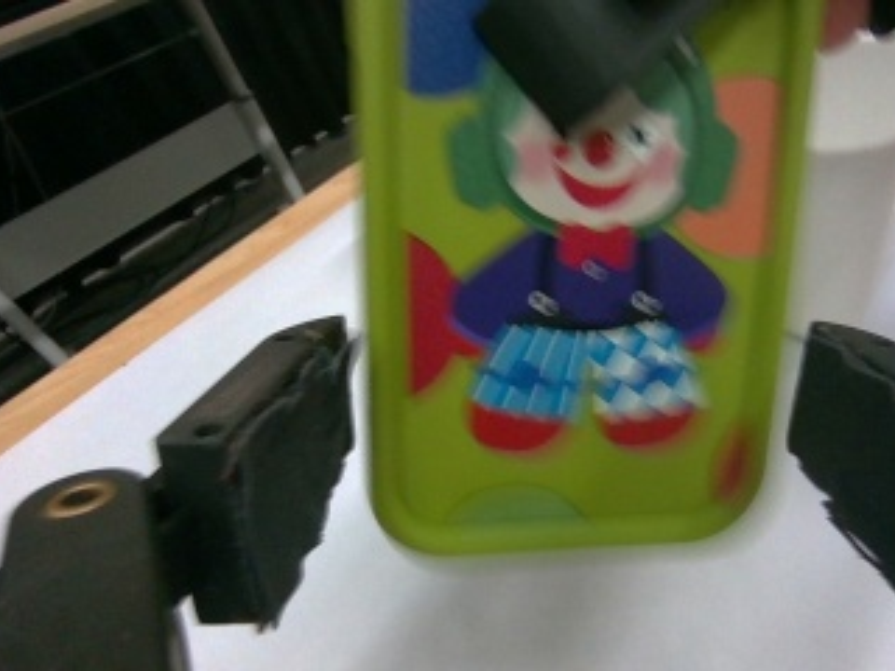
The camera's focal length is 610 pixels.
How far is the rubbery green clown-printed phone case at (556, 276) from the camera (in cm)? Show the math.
Actual size ≈ 7.1 cm
Edges: (367, 276), (787, 276)
Size in the image = 787 - 367 = 420 px
Depth = focal length × actual size / size in the image = 610 × 7.1 / 420 = 10.3 cm
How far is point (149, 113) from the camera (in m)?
1.771
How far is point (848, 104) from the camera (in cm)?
27.0
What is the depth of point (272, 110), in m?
2.223
